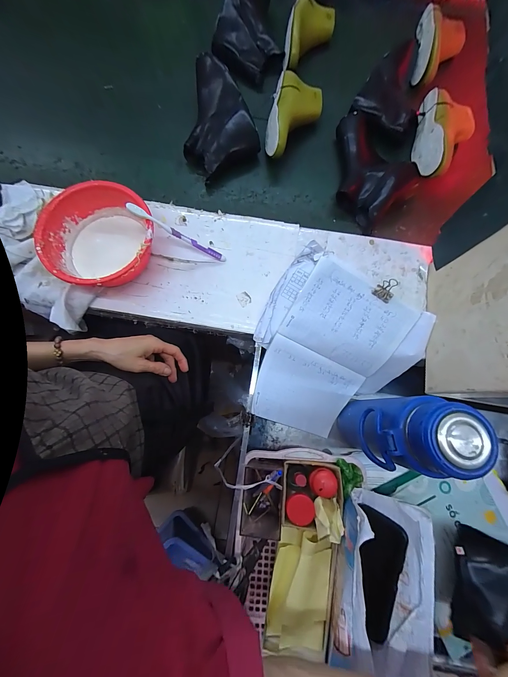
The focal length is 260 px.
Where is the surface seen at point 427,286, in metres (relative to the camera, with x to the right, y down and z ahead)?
(0.338, -0.102, 0.512)

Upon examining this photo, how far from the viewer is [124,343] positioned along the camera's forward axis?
44.6 centimetres

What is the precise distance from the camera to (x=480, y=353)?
0.362 m

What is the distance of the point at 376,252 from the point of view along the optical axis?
20.71 inches

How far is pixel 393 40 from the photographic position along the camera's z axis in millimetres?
695

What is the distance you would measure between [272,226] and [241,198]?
0.114 metres

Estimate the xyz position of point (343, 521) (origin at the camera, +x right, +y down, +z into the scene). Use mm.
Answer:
(146, 300, 430)

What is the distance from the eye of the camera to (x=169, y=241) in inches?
20.72

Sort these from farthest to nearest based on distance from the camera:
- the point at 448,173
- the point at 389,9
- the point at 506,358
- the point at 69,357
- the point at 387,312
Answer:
the point at 389,9, the point at 448,173, the point at 387,312, the point at 69,357, the point at 506,358

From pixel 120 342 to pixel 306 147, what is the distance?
0.604m

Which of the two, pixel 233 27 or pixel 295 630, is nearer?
pixel 295 630

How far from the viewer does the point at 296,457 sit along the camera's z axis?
18.72 inches

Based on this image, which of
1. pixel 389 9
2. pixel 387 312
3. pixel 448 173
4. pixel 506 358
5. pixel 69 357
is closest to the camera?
pixel 506 358

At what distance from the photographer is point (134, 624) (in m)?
0.178

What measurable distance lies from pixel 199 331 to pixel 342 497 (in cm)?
39.7

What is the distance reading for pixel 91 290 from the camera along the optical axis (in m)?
0.496

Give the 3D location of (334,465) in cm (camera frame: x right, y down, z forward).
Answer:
(14.3, 22.5, 46.6)

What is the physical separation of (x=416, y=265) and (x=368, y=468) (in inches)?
16.42

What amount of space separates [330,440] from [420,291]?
0.351 meters

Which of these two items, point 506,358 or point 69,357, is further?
point 69,357

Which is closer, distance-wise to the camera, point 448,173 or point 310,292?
point 310,292

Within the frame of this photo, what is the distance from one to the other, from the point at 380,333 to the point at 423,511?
288mm

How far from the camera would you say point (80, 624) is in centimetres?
15.5
